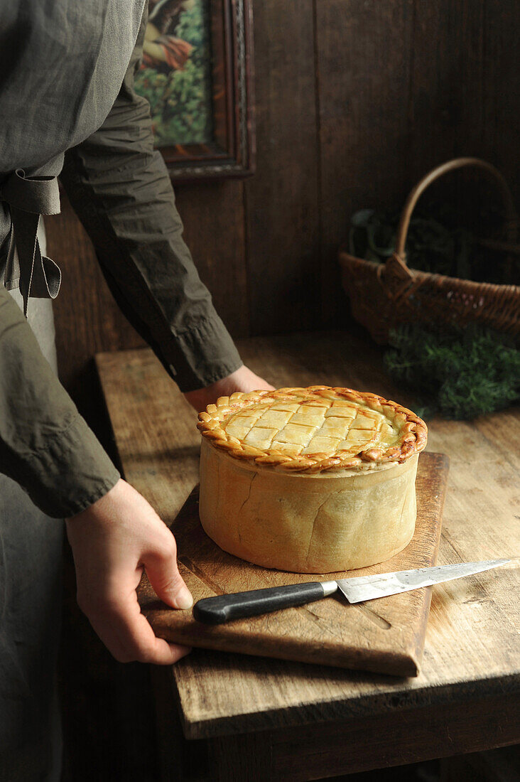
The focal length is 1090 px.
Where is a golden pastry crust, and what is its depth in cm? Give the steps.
Position in the image: (312, 429)
Opposite edges: (197, 424), (425, 434)
Size in pixels = √((425 − 197)² + (434 − 424)²) = 228 px
Physical size ≈ 21.1 cm
Distance = focal length × physical size ÷ size in pixels = 1090 × 21.1 ÷ 228 = 100.9 cm
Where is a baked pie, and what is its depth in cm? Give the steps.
Position in the image: (309, 478)
Opposite edges: (201, 473), (413, 481)
Size in pixels = √((413 − 201)² + (481 − 473)²) = 212 px
Physical size ≈ 18.7 cm
Distance = focal length × physical size ÷ size in pixels = 1090 × 18.7 ÷ 212 = 96.1 cm
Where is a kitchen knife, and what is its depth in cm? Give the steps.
Position in the image: (322, 589)
Opposite edges: (193, 613), (507, 561)
Size in pixels = √((507 − 193)² + (613 − 561)²) = 318 px
Physical size ≈ 26.7 cm
Distance = focal length × physical size ÷ size in pixels = 1090 × 26.7 ÷ 318 = 91.5 cm
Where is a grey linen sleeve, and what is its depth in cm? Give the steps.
Position in the image: (145, 242)
Opposite edges: (142, 23), (199, 386)
Size in pixels = √((199 − 142)² + (386 − 23)²) = 367 px
Physical size ≈ 38.8 cm
Distance = focal length × physical size ÷ size in pixels = 1090 × 38.8 ÷ 367 = 115.2 cm
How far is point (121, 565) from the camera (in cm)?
85.7
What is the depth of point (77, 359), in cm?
163.6
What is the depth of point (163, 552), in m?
0.87
